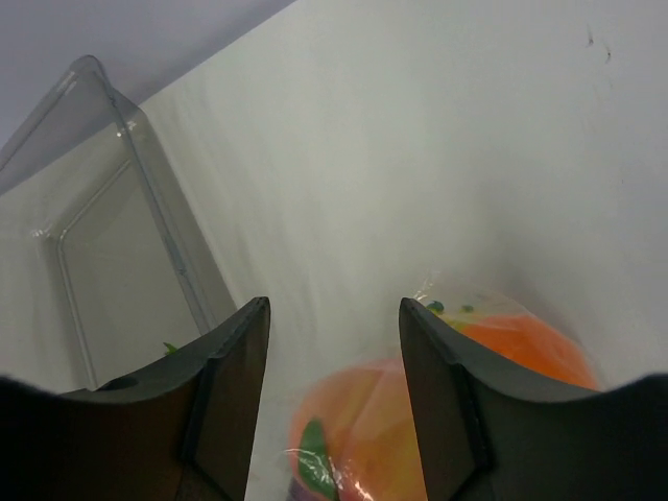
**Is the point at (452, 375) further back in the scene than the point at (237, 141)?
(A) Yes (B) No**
(B) No

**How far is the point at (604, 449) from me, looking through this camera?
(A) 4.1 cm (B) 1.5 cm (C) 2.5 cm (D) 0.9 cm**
(A) 4.1 cm

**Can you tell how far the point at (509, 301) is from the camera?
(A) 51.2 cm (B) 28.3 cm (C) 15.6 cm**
(B) 28.3 cm

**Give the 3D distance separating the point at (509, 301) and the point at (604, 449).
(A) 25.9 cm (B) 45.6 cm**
(A) 25.9 cm

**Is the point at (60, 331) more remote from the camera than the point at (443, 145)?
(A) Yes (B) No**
(A) Yes

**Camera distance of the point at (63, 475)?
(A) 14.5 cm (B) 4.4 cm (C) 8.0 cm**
(B) 4.4 cm

